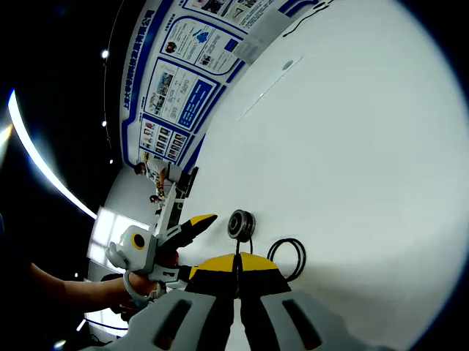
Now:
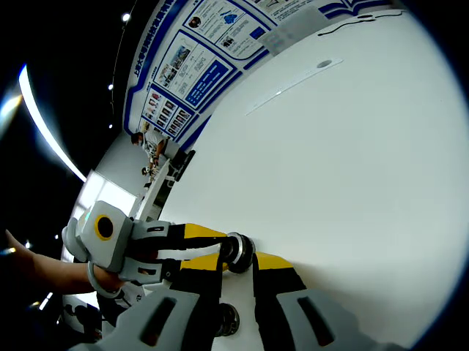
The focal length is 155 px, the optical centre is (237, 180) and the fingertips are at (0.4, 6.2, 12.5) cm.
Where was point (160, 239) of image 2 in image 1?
[177, 236]
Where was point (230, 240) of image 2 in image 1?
[235, 216]
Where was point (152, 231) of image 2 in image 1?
[170, 234]
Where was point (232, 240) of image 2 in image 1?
[236, 215]
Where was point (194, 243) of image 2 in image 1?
[200, 227]
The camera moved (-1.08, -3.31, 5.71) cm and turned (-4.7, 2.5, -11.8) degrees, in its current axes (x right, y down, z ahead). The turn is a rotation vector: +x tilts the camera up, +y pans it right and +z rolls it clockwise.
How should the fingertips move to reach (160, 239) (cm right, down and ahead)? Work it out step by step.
Match in image 1: (177, 236)
Lens distortion: too large to triangulate
Depth ≈ 15.2 cm
Right of the camera ≈ -8.7 cm
Down from the camera ≈ 6.7 cm
Offset = (right, down, depth) - fingertips = (-8.7, 6.7, 15.2) - (0.4, 6.2, 12.5) = (-9.1, 0.5, 2.7) cm
Between the fingers? no
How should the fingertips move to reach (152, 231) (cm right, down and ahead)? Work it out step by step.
Match in image 1: (170, 234)
Lens distortion: too large to triangulate
Depth ≈ 16.2 cm
Right of the camera ≈ -10.4 cm
Down from the camera ≈ 6.3 cm
Offset = (right, down, depth) - fingertips = (-10.4, 6.3, 16.2) - (0.4, 6.2, 12.5) = (-10.8, 0.1, 3.7) cm
Between the fingers? no
